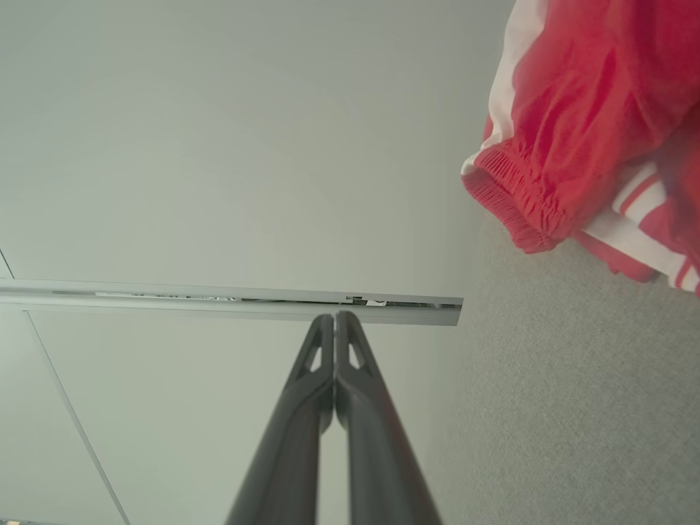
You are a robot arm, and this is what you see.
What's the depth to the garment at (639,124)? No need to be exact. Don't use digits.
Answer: one hundred thirty-six millimetres
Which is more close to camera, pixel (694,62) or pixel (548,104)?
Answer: pixel (694,62)
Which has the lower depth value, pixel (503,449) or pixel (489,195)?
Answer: pixel (489,195)
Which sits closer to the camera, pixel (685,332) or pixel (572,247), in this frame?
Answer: pixel (685,332)
